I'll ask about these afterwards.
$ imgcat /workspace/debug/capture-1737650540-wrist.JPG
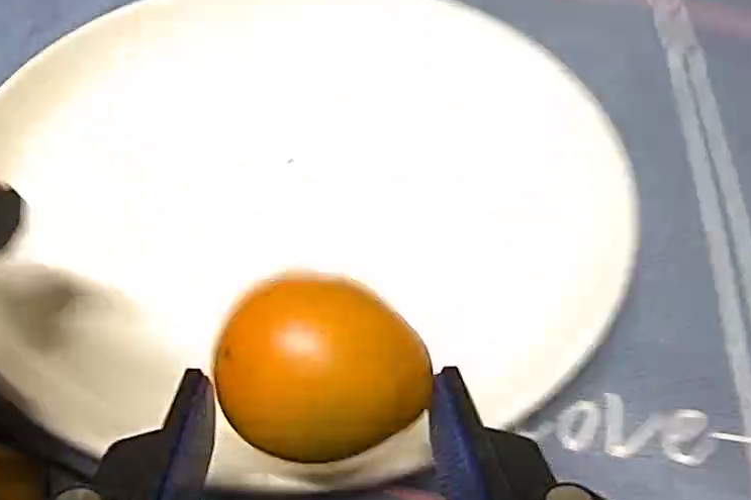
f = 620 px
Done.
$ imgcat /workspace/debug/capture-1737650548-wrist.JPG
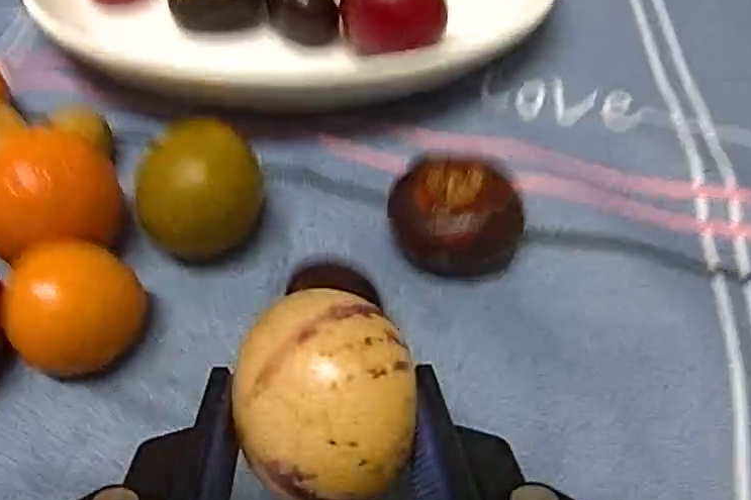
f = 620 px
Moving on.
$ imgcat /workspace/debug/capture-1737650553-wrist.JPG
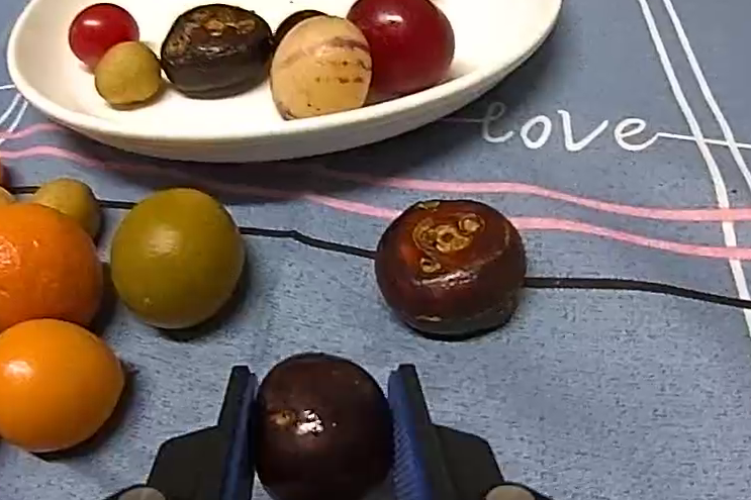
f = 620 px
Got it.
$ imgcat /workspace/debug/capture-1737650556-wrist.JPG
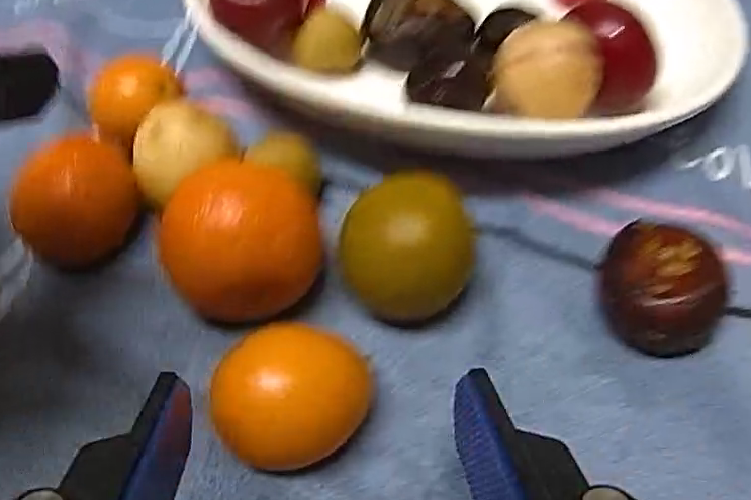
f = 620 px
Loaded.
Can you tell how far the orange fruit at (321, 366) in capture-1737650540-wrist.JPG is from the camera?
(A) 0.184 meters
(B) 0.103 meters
(B) 0.103 meters
